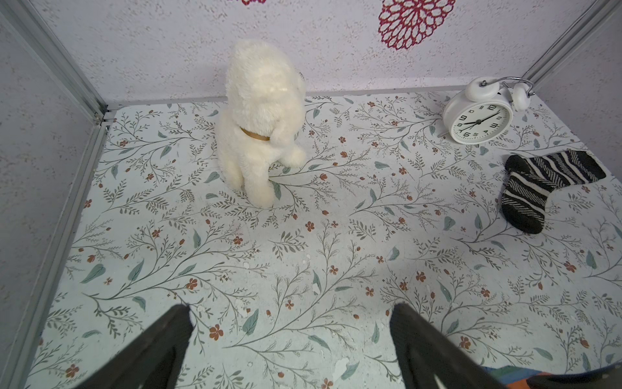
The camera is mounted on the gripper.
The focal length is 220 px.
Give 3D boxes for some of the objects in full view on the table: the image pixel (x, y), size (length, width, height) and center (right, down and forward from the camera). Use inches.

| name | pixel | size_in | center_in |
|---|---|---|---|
| white plush dog | [265, 93] | [5.7, 4.0, 8.4] | [-3.3, -2.9, 12.7] |

